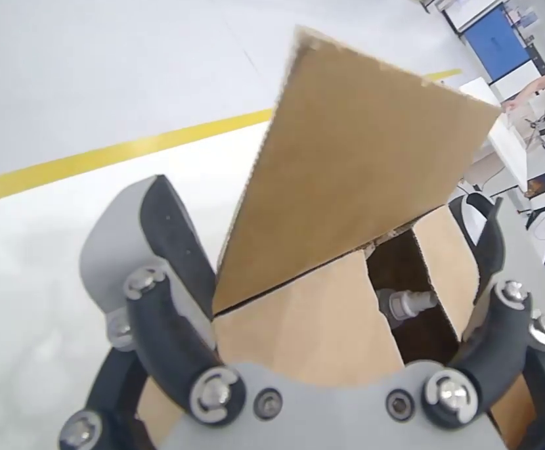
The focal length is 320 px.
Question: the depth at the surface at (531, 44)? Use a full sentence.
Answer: The surface at (531, 44) has a depth from the camera of 424.3 cm.

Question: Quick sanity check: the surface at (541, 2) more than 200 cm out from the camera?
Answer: Yep

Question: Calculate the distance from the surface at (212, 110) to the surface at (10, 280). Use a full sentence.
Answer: The actual distance between the surface at (212, 110) and the surface at (10, 280) is close to 110.8 cm.

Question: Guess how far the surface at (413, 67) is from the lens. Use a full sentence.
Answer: Along the camera's viewing axis, the surface at (413, 67) is 294.4 cm out.

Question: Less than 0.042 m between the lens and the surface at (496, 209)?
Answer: Nope

